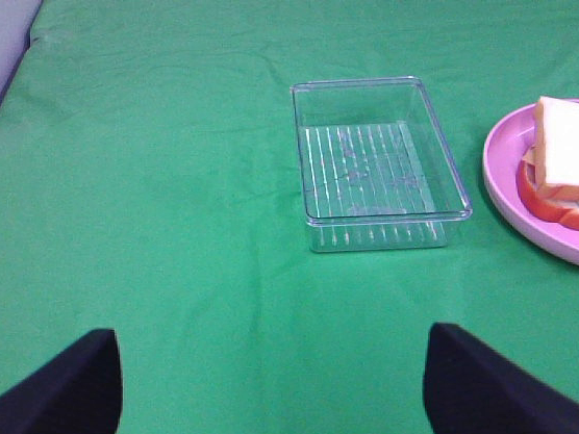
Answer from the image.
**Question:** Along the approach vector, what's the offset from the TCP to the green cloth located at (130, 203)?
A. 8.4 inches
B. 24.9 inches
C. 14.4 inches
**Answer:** C

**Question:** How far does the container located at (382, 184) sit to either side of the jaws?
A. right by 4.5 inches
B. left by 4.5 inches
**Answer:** A

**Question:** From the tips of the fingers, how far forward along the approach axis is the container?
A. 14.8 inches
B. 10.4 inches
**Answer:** A

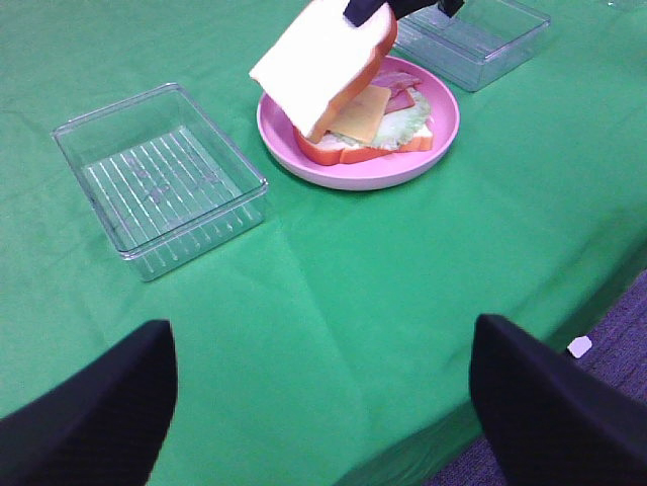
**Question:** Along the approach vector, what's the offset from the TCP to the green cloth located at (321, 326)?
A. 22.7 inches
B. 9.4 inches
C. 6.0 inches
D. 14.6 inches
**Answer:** B

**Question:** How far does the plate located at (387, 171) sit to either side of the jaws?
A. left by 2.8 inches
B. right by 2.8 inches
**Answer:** B

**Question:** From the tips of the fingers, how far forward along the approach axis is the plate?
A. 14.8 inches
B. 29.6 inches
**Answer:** A

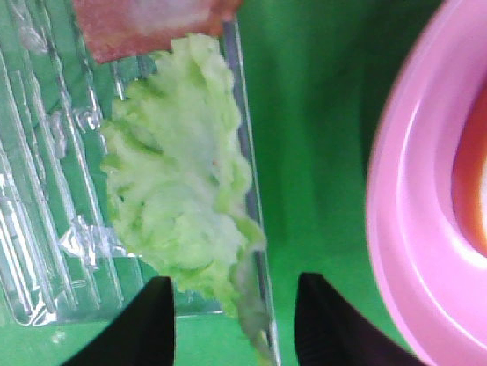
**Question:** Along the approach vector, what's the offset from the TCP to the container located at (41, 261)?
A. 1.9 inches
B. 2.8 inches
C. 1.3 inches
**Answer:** B

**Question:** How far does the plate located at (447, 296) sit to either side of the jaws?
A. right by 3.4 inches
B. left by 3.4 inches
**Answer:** A

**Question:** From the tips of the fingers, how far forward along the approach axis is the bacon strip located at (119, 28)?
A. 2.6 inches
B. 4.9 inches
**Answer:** A

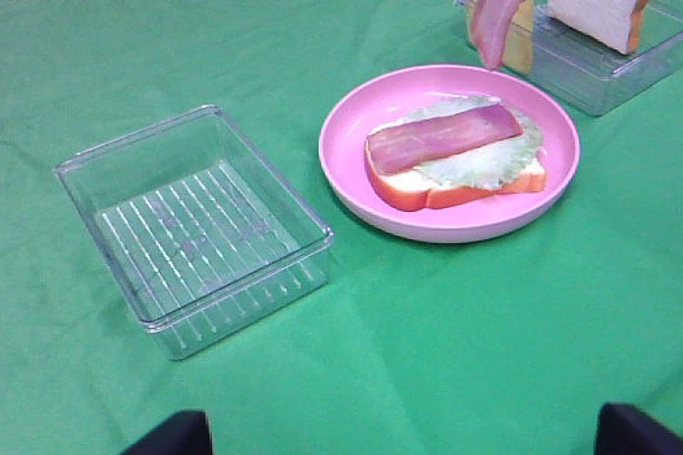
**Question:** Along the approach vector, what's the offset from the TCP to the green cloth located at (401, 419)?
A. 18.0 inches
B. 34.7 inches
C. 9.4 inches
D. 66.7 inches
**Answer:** C

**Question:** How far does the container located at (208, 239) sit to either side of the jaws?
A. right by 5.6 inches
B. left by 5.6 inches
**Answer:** B

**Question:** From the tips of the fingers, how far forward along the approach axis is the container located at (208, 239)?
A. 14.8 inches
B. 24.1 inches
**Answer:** A

